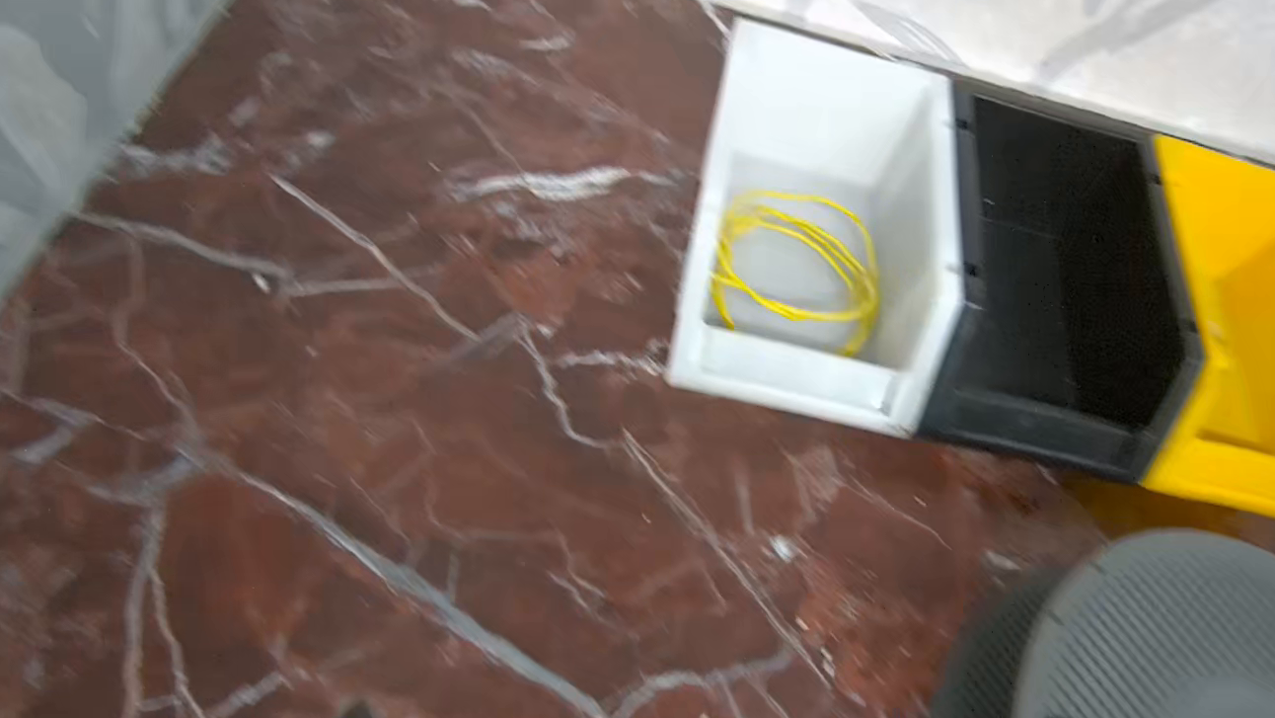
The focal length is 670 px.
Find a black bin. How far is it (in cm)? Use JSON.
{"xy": [1074, 357], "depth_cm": 38.6}
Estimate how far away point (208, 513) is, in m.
0.28
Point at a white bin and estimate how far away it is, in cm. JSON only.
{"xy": [831, 122], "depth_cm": 38.6}
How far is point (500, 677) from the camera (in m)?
0.27
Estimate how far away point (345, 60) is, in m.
0.40
